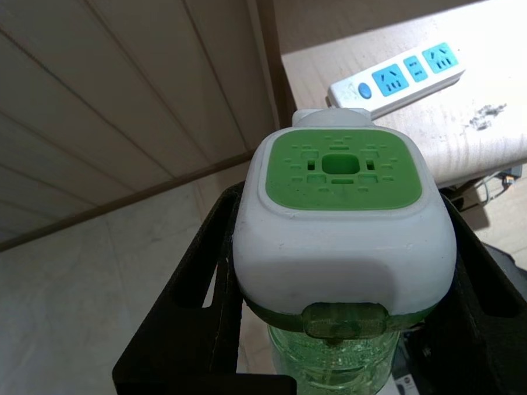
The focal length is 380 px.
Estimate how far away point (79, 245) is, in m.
1.221
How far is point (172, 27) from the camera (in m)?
0.609
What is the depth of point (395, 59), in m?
0.445
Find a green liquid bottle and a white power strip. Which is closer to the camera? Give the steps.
Green liquid bottle: at (328, 365), depth ~ 10.2 cm
White power strip: at (424, 70), depth ~ 43.9 cm
Depths: 10.2 < 43.9
Closer: green liquid bottle
